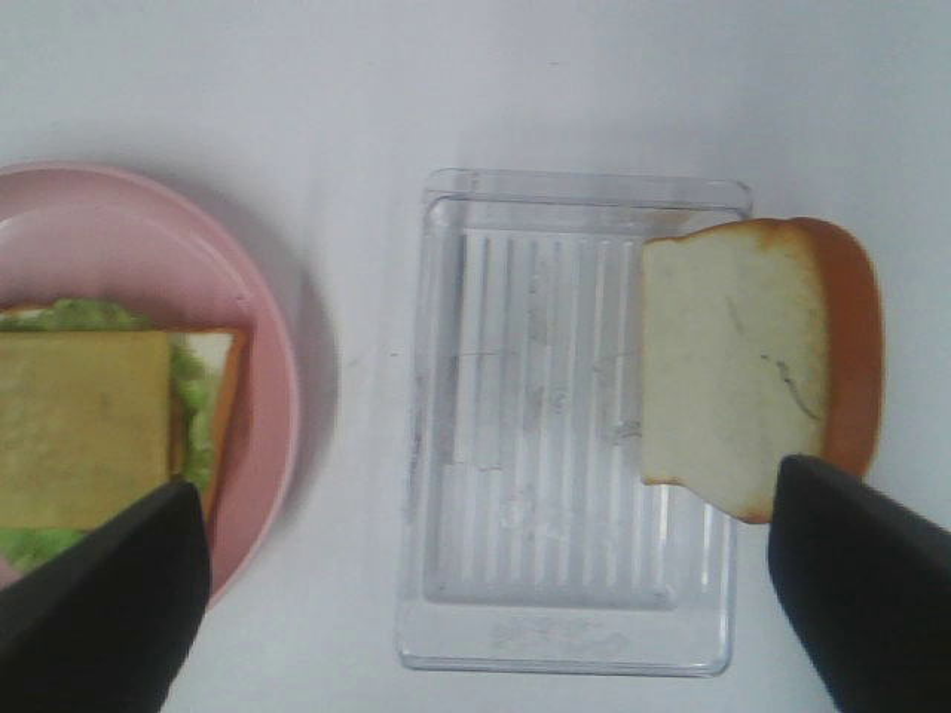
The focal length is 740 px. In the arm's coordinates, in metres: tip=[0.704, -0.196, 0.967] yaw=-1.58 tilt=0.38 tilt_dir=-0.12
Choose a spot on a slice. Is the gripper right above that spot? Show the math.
Slice: at (764, 312)
Going straight down, the gripper lands at: (443, 404)
Error right in the picture ≈ 0.102 m
Error up in the picture ≈ 0.039 m
Picture right, in the arm's axes = (cos(yaw), sin(yaw)) = (cos(-1.58), sin(-1.58)) = (-0.009, -1.000)
Picture up, in the arm's axes = (-sin(yaw), cos(yaw)) = (1.000, -0.009)
Move = error right · picture right + error up · picture up = 0.102 · (-0.009, -1.000) + 0.039 · (1.000, -0.009) = (0.038, -0.102) m
Goal = tip + move = (0.704, -0.196) + (0.038, -0.102) = (0.742, -0.298) m
Distance to move = √(0.038² + (-0.102)²) = 0.109 m
Lined up (within 0.02 m)? 0.109 ≥ 0.02, so no
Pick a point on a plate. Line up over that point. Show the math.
Plate: at (86, 230)
Going straight down, the gripper lands at: (443, 404)
Error right in the picture ≈ -0.159 m
Error up in the picture ≈ 0.078 m
Picture right, in the arm's axes = (cos(yaw), sin(yaw)) = (cos(-1.58), sin(-1.58)) = (-0.009, -1.000)
Picture up, in the arm's axes = (-sin(yaw), cos(yaw)) = (1.000, -0.009)
Move = error right · picture right + error up · picture up = -0.159 · (-0.009, -1.000) + 0.078 · (1.000, -0.009) = (0.079, 0.158) m
Goal = tip + move = (0.704, -0.196) + (0.079, 0.158) = (0.783, -0.038) m
Distance to move = √(0.079² + 0.158²) = 0.177 m
Already lined up (within 0.02 m)? 0.177 ≥ 0.02, so no
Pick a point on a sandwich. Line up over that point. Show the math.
Sandwich: at (116, 404)
Going straight down, the gripper lands at: (443, 404)
Error right in the picture ≈ -0.135 m
Error up in the picture ≈ 0.003 m
Picture right, in the arm's axes = (cos(yaw), sin(yaw)) = (cos(-1.58), sin(-1.58)) = (-0.009, -1.000)
Picture up, in the arm's axes = (-sin(yaw), cos(yaw)) = (1.000, -0.009)
Move = error right · picture right + error up · picture up = -0.135 · (-0.009, -1.000) + 0.003 · (1.000, -0.009) = (0.004, 0.135) m
Goal = tip + move = (0.704, -0.196) + (0.004, 0.135) = (0.708, -0.061) m
Distance to move = √(0.004² + 0.135²) = 0.135 m
Already lined up (within 0.02 m)? 0.135 ≥ 0.02, so no
